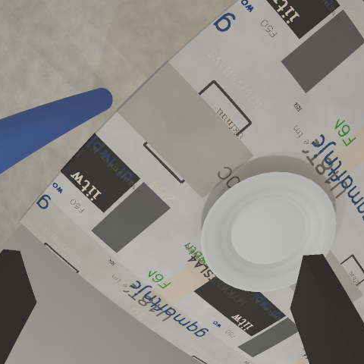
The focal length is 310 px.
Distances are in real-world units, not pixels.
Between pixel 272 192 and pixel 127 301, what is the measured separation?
0.236 m

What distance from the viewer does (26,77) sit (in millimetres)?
1097

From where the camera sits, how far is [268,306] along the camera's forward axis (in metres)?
0.388

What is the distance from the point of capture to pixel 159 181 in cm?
32.7

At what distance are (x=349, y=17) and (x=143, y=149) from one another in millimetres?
256

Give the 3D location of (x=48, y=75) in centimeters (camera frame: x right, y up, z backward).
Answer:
(-51.9, 41.5, -109.3)

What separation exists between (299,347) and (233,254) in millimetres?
231

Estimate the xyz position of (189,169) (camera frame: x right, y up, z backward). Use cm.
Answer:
(0.8, 1.3, -32.1)

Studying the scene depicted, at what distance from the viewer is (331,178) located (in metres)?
0.319

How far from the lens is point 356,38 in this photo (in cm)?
26.2

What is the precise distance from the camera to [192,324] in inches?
15.88

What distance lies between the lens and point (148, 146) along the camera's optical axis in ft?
1.031

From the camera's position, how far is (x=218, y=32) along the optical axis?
0.887 ft

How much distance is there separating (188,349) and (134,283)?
149mm

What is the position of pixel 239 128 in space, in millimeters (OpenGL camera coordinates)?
(57, 53, -304)

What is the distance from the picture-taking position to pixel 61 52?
106.0 cm
